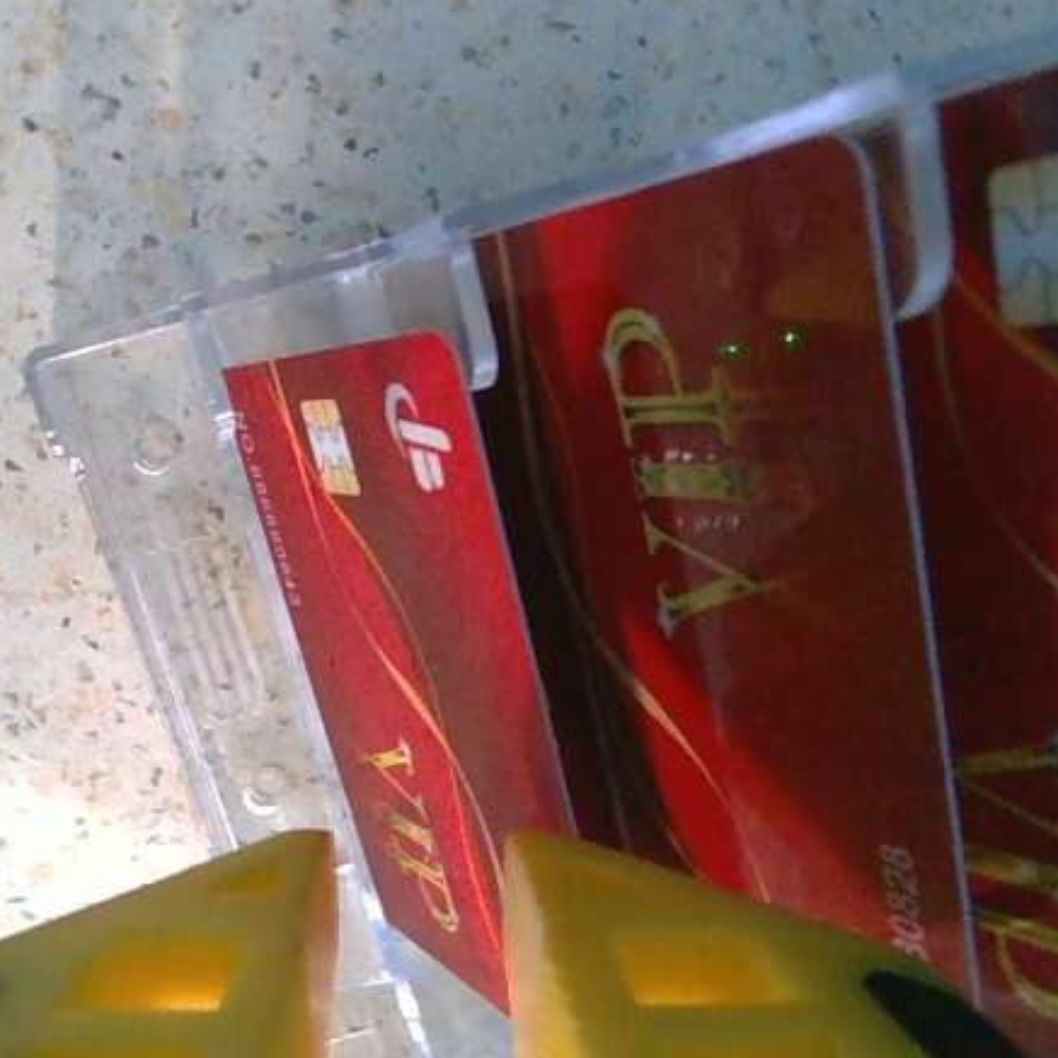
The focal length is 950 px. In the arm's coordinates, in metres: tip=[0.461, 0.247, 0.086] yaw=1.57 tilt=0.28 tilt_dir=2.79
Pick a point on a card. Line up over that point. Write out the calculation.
Card: pixel (398, 635)
Going straight down, the gripper lands at: (399, 771)
Error right in the image ≈ 0.000 m
Error up in the image ≈ 0.019 m
Image right, in the arm's axes = (cos(yaw), sin(yaw)) = (cos(1.57), sin(1.57)) = (0.001, 1.000)
Image up, in the arm's axes = (-sin(yaw), cos(yaw)) = (-1.000, 0.001)
Move = error right × image right + error up × image up = 0.000 × (0.001, 1.000) + 0.019 × (-1.000, 0.001) = (-0.019, 0.000) m
Target = tip + move = (0.461, 0.247) + (-0.019, 0.000) = (0.442, 0.247) m
Distance to move = √((-0.019)² + 0.000²) = 0.019 m
Lined up before the move (within 0.02 m)? 0.019 < 0.02, so yes
